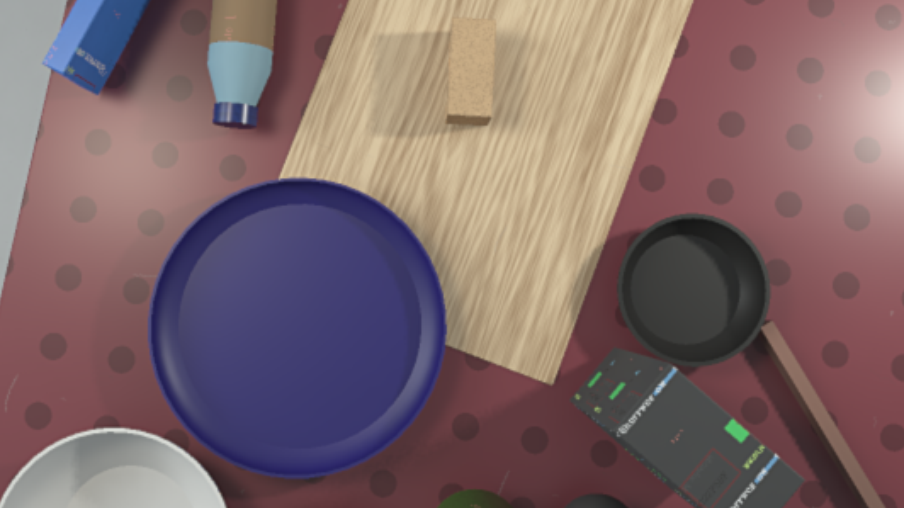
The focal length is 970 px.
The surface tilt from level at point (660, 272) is 0 degrees.
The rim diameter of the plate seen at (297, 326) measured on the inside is 20cm.
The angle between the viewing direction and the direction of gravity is 3 degrees.
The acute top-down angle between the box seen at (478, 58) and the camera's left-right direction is 87 degrees.
